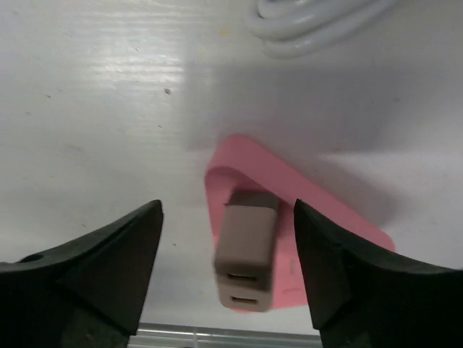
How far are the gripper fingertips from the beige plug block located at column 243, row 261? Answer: 0.034 metres.
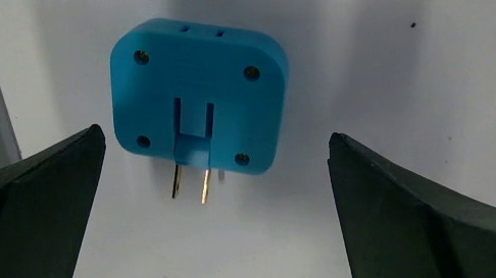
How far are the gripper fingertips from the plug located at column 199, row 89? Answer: 0.021 metres.
